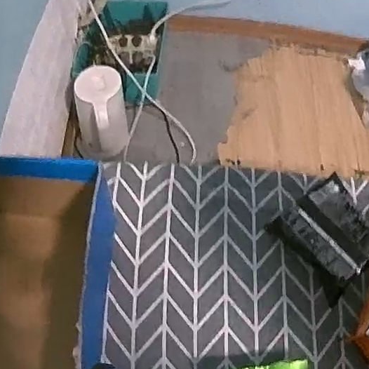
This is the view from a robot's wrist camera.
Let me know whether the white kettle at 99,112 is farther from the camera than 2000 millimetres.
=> no
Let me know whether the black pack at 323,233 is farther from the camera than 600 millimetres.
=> no
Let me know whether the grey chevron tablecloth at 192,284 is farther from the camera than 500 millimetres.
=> no
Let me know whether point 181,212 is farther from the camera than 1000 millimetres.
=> no
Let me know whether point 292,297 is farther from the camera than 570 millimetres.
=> no
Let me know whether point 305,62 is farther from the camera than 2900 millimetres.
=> no
